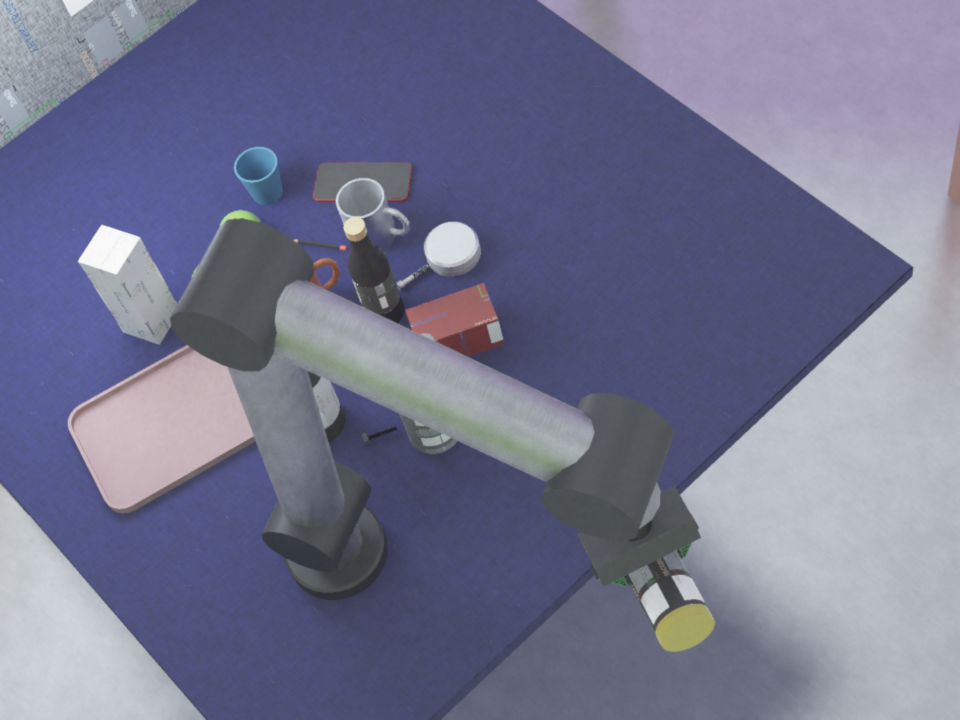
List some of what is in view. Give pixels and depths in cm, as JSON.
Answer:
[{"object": "cup", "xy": [260, 174], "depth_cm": 267.9}]

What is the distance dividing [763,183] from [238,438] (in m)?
0.895

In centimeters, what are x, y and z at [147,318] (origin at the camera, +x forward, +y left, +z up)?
(250.7, 50.6, 6.3)

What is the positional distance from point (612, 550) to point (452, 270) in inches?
31.04

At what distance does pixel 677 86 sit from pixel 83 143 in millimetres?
1555

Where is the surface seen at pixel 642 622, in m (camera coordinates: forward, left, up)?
(3.177, -0.314, -0.507)

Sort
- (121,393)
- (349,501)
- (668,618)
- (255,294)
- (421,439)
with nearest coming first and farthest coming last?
1. (255,294)
2. (668,618)
3. (349,501)
4. (421,439)
5. (121,393)

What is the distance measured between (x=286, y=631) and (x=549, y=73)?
103.2 cm

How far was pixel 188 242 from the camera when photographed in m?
2.657

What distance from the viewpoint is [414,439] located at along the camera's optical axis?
2.367 metres

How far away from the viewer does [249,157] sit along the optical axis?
2645 millimetres

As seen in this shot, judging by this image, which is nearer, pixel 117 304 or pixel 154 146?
pixel 117 304

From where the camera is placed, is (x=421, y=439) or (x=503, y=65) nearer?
(x=421, y=439)

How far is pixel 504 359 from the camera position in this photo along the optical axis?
96.83 inches

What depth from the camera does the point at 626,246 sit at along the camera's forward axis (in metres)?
2.530

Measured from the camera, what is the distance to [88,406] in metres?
2.515

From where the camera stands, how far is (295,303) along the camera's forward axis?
168.1cm

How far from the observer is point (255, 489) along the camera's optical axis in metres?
2.409
